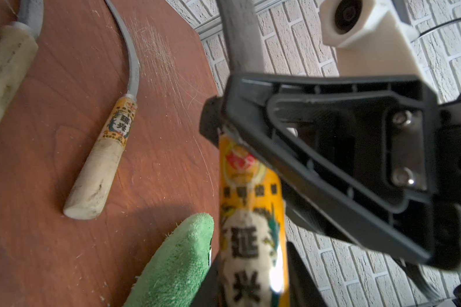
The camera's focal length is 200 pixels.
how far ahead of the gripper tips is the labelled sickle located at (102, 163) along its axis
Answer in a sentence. The along-axis distance from the fingertips to the labelled sickle located at (102, 163) works out to 75 mm.
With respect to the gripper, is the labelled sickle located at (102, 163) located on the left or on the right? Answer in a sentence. To line up with the labelled sickle located at (102, 163), the gripper must shift left.
